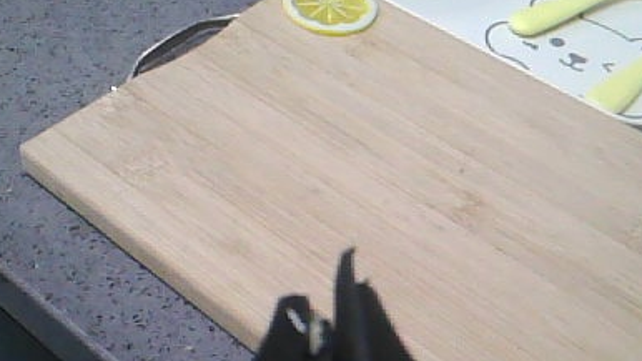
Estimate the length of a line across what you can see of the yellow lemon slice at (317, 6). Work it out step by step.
Physical size ≈ 5.7 cm
Edge pixels: (285, 6), (376, 6)
Size in pixels = 376 - 285 = 91 px
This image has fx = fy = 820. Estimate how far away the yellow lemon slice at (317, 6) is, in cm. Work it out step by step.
Depth = focal length × physical size / size in pixels = 820 × 5.7 / 91 = 51.4 cm
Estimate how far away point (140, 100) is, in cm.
43.0
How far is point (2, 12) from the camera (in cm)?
49.5
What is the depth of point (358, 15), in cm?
49.9
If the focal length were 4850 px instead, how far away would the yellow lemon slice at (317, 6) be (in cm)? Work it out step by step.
Depth = focal length × physical size / size in pixels = 4850 × 5.7 / 91 = 303.8 cm
